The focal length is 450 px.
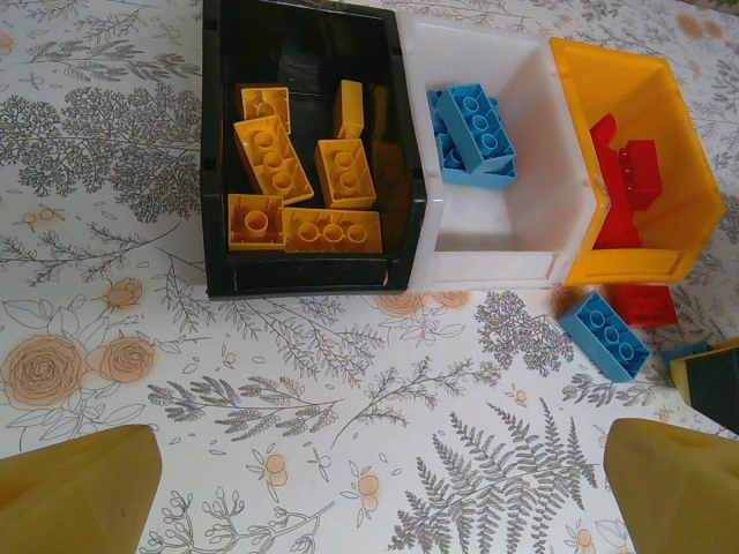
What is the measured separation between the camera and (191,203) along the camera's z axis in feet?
0.971

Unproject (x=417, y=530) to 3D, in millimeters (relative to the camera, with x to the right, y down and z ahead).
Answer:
(27, 154, 272)

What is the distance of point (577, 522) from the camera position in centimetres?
30.2

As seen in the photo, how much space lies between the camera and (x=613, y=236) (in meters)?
0.336

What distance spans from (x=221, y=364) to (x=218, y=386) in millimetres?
13

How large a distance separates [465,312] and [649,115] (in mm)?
234

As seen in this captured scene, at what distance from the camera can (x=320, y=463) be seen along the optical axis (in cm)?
26.8

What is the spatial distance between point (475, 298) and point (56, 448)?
28.8 centimetres

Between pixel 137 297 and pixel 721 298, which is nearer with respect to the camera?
pixel 137 297

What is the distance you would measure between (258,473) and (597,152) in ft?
1.051

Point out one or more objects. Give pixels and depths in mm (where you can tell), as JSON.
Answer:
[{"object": "floral table cover", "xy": [348, 404], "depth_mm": 284}, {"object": "black bin", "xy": [301, 276], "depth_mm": 262}, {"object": "white bin", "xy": [485, 247]}]

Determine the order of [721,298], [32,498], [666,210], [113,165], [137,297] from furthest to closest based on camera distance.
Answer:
[721,298] > [666,210] > [113,165] > [137,297] > [32,498]

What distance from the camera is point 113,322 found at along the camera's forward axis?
0.854ft

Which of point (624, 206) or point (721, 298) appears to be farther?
point (721, 298)

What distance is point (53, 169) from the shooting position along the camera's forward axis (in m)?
0.278

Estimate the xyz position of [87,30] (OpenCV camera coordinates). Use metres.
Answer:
(-0.202, -0.175, 0.314)

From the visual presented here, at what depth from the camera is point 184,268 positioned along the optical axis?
0.282m

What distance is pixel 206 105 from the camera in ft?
0.768
